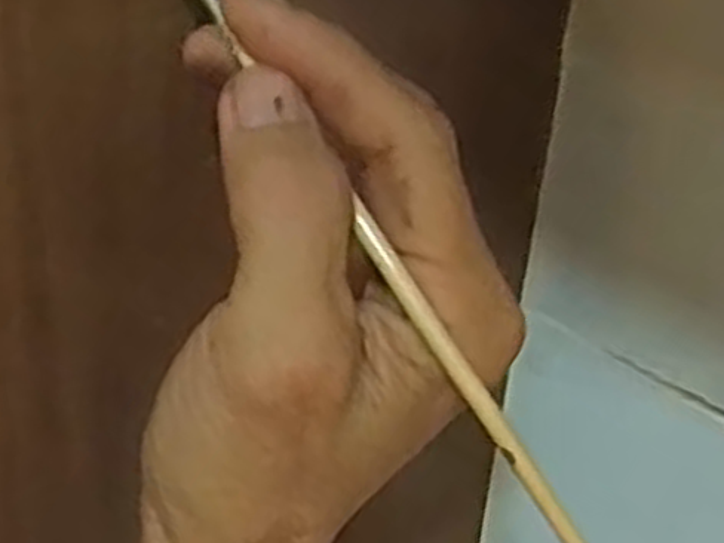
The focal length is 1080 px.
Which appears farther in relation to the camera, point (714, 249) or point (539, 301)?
point (539, 301)

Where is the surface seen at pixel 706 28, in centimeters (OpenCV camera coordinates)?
(9.1, -6.4, 28.5)

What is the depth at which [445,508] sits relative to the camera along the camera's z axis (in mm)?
372

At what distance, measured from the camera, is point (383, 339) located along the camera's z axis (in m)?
0.211

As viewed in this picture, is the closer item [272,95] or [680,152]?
[272,95]

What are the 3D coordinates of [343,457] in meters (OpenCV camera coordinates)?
(-0.004, 0.037, 0.214)

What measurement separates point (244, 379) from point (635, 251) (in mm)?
161

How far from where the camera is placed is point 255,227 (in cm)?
19.3

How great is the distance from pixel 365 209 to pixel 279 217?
2.9 cm

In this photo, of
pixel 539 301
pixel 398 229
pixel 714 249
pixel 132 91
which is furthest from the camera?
pixel 539 301

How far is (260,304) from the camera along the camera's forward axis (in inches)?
7.56

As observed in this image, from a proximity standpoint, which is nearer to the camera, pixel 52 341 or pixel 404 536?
pixel 52 341

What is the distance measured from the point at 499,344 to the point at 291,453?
4.9cm

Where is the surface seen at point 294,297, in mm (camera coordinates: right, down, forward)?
(-12, 5, 191)

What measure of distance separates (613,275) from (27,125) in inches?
6.89

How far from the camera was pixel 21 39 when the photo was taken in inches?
9.14

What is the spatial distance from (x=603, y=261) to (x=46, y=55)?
0.173 metres

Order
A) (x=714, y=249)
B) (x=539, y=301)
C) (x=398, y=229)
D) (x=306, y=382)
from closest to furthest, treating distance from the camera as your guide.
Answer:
(x=306, y=382) < (x=398, y=229) < (x=714, y=249) < (x=539, y=301)

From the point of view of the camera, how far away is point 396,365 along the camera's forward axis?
212mm

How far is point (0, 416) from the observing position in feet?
0.862

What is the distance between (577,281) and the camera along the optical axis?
1.102ft

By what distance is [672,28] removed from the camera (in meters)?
0.293

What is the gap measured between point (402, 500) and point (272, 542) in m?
0.149
